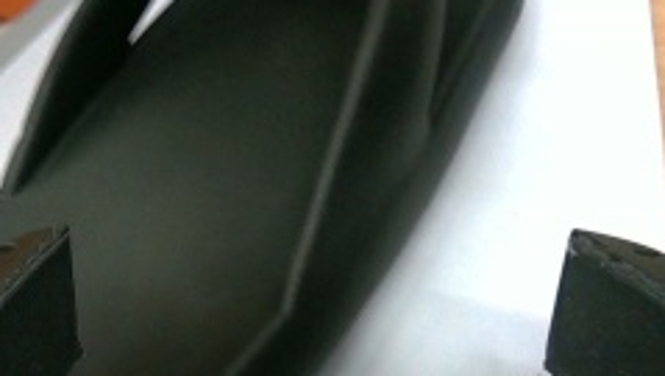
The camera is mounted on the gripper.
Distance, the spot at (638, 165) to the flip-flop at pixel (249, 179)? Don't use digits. Eleven centimetres
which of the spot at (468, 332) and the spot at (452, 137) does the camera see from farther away The spot at (452, 137)
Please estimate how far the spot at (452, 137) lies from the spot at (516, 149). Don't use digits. Three centimetres
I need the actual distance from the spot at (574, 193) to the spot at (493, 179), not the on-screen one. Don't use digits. Two centimetres
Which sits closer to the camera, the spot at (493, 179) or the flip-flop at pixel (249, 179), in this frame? The flip-flop at pixel (249, 179)
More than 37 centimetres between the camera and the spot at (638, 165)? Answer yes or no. No
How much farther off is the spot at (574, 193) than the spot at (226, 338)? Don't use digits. Six centimetres
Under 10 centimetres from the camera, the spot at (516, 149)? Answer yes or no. No
